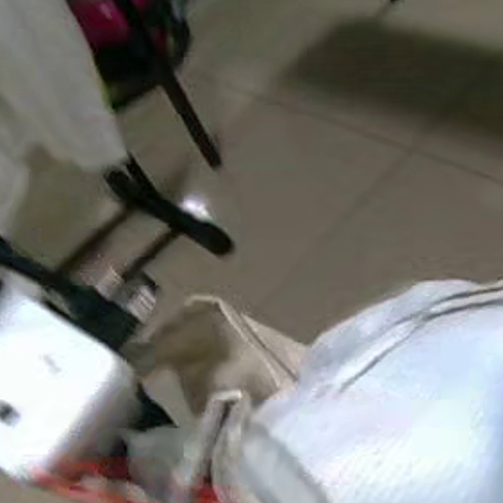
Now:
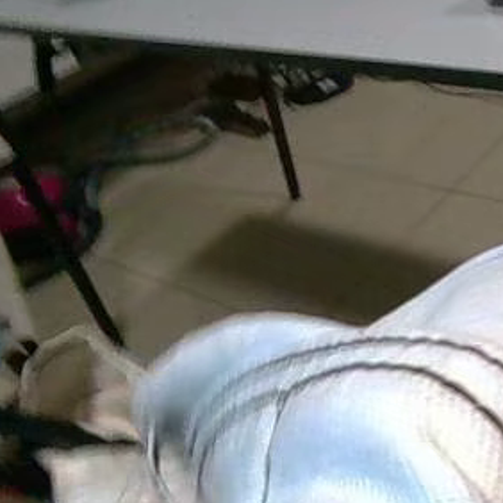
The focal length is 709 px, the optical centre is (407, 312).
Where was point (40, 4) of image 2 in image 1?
out of view
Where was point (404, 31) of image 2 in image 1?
out of view
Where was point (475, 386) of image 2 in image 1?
moved
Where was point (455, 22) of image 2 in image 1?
out of view
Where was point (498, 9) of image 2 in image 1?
out of view
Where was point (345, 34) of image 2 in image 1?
out of view
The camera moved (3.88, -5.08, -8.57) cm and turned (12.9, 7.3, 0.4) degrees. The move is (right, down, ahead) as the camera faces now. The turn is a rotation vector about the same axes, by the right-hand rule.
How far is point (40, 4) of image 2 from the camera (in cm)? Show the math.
In image 1: out of view, so can't triangulate
Estimated depth ≈ 92.8 cm
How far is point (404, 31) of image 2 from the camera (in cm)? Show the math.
In image 1: out of view, so can't triangulate
Estimated depth ≈ 61.8 cm
